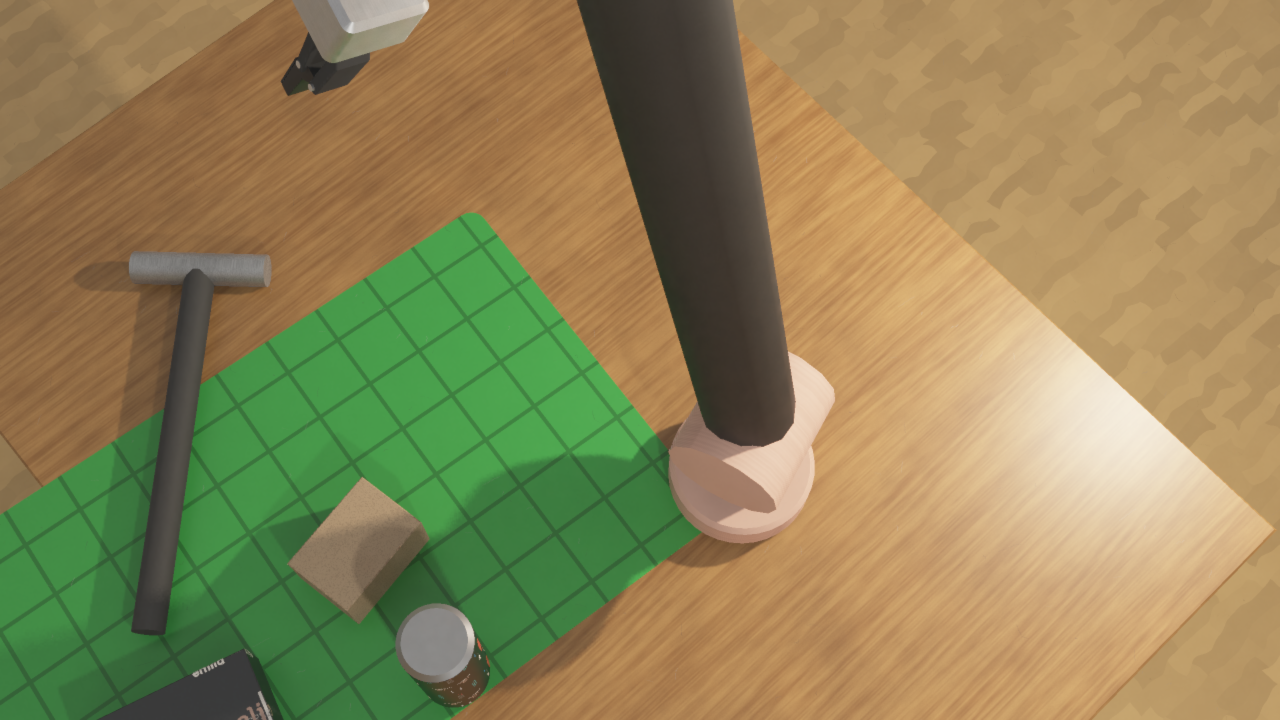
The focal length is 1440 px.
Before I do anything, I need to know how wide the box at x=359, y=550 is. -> 85 millimeters.
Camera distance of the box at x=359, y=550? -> 1067 millimeters.
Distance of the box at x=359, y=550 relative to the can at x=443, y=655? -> 143 millimeters.
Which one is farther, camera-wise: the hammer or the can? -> The hammer.
